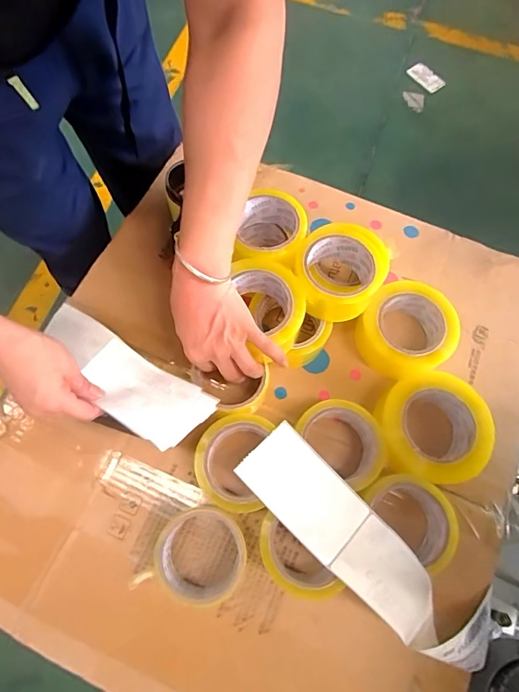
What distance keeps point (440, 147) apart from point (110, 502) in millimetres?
1450

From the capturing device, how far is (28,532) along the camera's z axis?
18.35 inches

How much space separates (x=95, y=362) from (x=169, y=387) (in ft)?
0.299

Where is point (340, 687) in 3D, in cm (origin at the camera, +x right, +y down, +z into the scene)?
(8.4, 35.5, 42.4)

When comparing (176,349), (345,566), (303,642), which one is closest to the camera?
(345,566)

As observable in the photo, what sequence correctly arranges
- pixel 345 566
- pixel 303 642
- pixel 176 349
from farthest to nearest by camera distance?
1. pixel 176 349
2. pixel 303 642
3. pixel 345 566

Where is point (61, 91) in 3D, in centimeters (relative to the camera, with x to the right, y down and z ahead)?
(-23.1, -29.7, 47.6)

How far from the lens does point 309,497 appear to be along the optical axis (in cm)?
42.9

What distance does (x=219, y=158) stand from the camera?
34.0 centimetres

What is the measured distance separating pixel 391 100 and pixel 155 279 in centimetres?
129.0

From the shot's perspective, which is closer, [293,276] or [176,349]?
[293,276]

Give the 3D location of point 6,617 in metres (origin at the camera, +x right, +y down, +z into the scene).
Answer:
(-0.273, 0.293, 0.441)

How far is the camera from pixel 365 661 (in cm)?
43.0

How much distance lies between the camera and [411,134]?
1366 millimetres

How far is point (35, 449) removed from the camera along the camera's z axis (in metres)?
0.499

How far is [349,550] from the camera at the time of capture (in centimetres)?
40.4

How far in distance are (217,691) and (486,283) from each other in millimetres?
602

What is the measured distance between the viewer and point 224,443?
50.3 centimetres

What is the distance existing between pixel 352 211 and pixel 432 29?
135.6 cm

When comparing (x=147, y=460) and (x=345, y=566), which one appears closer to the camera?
(x=345, y=566)

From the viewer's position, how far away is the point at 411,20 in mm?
1490

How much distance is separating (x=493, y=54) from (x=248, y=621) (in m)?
1.877
